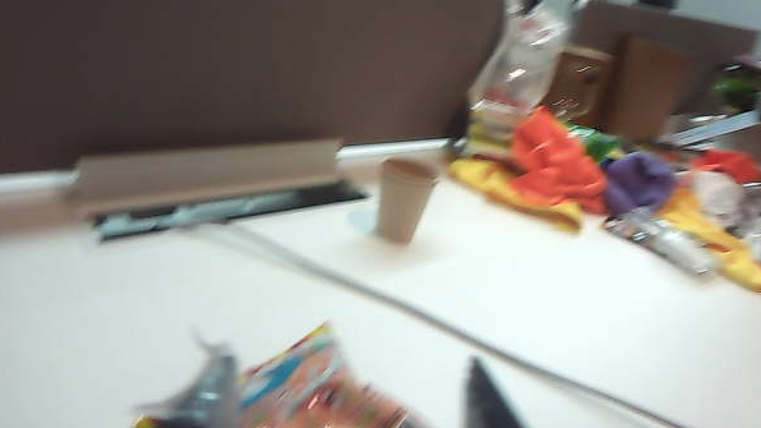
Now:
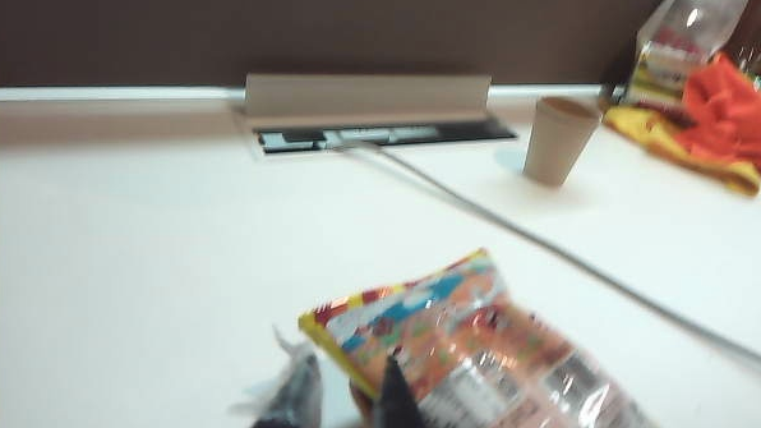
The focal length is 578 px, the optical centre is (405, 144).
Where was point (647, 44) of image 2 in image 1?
[480, 100]
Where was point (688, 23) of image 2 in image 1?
[511, 81]
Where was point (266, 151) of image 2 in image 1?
[102, 238]
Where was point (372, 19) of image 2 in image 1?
[214, 93]
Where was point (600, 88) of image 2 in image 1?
[444, 142]
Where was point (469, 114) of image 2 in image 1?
[321, 177]
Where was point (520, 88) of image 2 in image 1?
[369, 147]
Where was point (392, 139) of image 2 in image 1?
[245, 210]
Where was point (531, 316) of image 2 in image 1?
[366, 388]
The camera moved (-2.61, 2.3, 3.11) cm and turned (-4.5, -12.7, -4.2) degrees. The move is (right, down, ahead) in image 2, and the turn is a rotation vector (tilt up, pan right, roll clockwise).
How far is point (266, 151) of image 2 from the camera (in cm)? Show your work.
Match in image 1: (102, 238)
Lens distortion: small
With the camera's turn undone = (102, 238) rotated by (4.5, 12.7, 4.2) degrees = (248, 170)
Parallax in y = 170 - 151 = 19 px
Pixels from centre = 170 - 144 = 26 px
Depth = (focal length * move down - pixels from centre * move ahead) / parallax = (578 * 2.3 - 26 * 3.11) / 19 = (1329.4 - 80.86) / 19 = 1248.54 / 19 = 65.7 cm
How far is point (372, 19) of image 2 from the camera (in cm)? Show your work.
Match in image 1: (214, 93)
Lens distortion: small
With the camera's turn undone = (214, 93) rotated by (4.5, 12.7, 4.2) degrees = (353, 41)
Parallax in y = 41 - 19 = 22 px
Pixels from centre = 41 - 144 = -103 px
Depth = (focal length * move down - pixels from centre * move ahead) / parallax = (578 * 2.3 - (-103) * 3.11) / 22 = (1329.4 - (-320.33)) / 22 = 1649.73 / 22 = 75.0 cm
